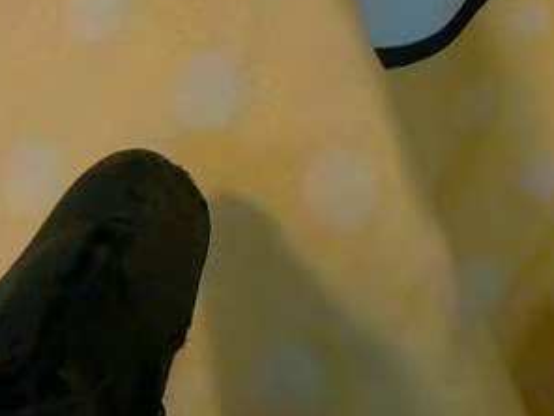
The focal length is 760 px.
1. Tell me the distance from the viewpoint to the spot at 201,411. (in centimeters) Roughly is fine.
12
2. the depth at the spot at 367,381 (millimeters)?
119
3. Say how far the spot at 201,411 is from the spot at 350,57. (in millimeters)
60
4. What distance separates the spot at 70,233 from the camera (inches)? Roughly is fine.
3
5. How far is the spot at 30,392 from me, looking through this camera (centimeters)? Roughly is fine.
7
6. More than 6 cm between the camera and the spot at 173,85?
Yes
